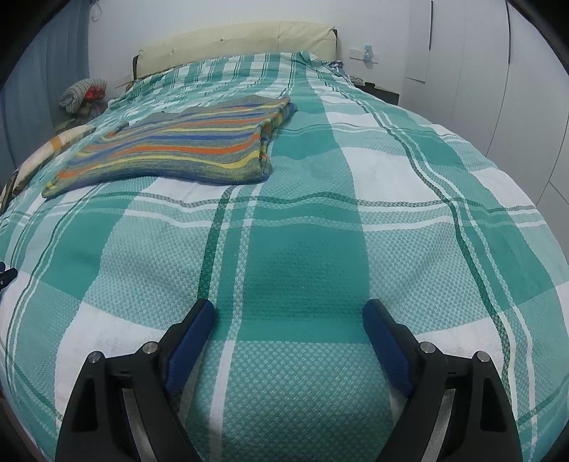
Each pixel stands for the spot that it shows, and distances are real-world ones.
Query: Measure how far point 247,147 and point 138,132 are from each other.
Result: 25.8 centimetres
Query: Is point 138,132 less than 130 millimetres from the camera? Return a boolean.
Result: false
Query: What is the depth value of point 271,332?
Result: Looks like 8.8 centimetres.
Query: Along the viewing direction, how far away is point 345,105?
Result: Roughly 34.4 centimetres from the viewpoint.
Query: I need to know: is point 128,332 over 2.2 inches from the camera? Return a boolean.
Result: true
